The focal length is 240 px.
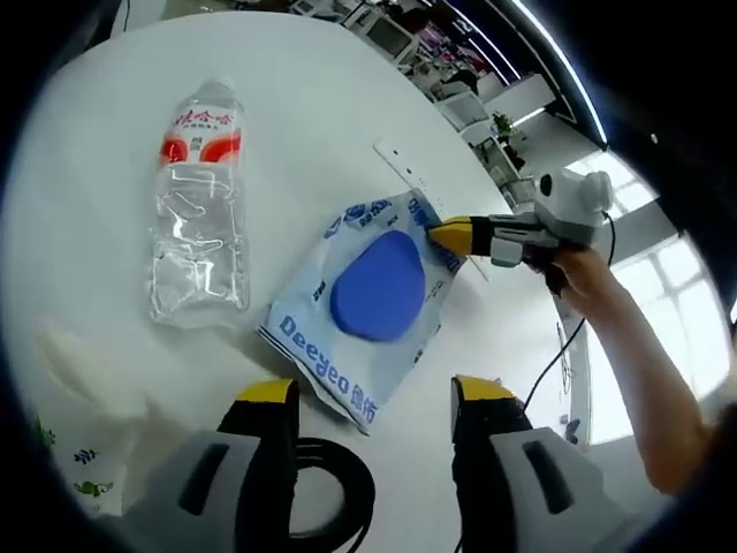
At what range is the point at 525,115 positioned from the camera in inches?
150.14

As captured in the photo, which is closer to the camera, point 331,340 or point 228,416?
point 228,416

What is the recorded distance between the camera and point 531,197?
2.375m

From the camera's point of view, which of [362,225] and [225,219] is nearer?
[225,219]

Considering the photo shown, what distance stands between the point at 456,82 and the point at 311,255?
94.28 inches

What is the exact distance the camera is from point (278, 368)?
0.128 meters

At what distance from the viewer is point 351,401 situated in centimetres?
13.4

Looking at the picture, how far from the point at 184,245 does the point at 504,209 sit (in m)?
0.895

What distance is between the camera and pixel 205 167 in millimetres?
80

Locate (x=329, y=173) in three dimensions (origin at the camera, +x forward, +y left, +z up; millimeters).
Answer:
(212, 43, 94)

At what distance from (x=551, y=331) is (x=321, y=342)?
1.005 m

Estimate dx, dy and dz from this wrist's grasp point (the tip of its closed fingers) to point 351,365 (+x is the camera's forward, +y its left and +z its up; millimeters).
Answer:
(27, 13, -10)

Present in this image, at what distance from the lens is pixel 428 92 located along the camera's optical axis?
1.808 m

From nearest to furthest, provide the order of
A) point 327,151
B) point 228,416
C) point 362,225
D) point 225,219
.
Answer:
point 228,416 < point 225,219 < point 362,225 < point 327,151

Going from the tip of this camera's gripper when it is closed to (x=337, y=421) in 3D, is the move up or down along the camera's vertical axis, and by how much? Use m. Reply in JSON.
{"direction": "down", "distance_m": 0.047}

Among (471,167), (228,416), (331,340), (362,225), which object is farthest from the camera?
(471,167)

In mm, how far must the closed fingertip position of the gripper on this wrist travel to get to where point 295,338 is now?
44

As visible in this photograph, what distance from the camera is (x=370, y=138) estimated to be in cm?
28.6

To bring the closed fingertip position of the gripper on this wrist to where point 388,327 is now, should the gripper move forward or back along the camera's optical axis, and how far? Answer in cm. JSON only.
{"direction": "forward", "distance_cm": 5.8}

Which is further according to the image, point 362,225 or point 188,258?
point 362,225

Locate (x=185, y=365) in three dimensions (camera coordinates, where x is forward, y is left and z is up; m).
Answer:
(0.091, 0.099, -0.048)

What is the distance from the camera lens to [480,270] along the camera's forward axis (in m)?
0.379

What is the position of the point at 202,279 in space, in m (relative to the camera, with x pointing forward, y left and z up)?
(0.079, 0.069, -0.002)

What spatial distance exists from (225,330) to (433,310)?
183mm

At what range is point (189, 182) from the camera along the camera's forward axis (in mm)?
75

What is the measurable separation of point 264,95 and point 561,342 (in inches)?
58.51

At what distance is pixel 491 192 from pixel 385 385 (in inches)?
28.14
